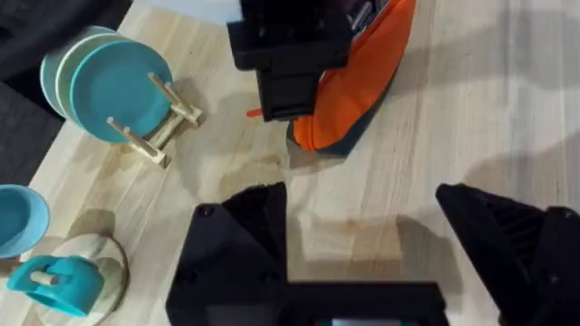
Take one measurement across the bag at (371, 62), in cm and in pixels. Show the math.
Real span ≈ 17.6 cm
Edge pixels: (300, 145), (412, 17)
Apparent span = sqrt((412 - 300)^2 + (145 - 17)^2) = 170 px
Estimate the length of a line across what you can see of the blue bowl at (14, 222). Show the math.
Real span ≈ 5.2 cm
Edge pixels: (24, 186), (24, 251)
Apparent span = 251 - 186 = 65 px
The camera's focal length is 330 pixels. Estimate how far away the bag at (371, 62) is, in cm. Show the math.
Distance = focal length * real span / apparent span = 330 * 17.6 / 170 = 34.2 cm
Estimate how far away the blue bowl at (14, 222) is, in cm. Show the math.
Distance = focal length * real span / apparent span = 330 * 5.2 / 65 = 26.4 cm
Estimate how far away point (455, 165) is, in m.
0.349
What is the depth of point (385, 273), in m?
0.318
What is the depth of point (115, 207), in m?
0.387
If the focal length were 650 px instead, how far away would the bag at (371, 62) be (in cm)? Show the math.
Distance = focal length * real span / apparent span = 650 * 17.6 / 170 = 67.3 cm
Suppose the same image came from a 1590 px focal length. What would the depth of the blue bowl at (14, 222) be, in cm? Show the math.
Distance = focal length * real span / apparent span = 1590 * 5.2 / 65 = 127.2 cm
